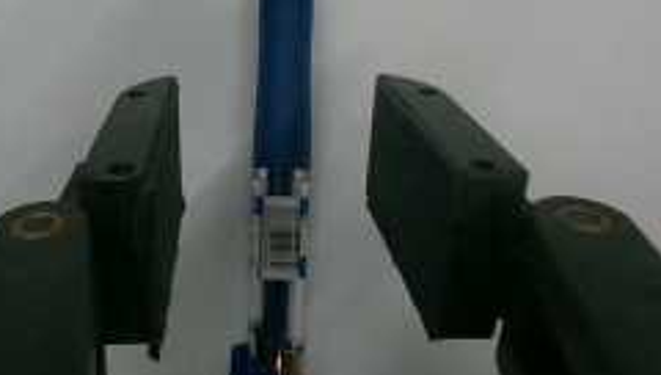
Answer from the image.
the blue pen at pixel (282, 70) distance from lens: 12.2 cm
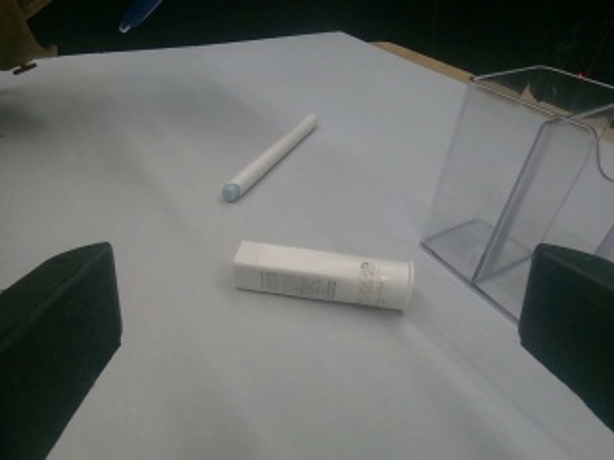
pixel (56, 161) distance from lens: 30.3 cm
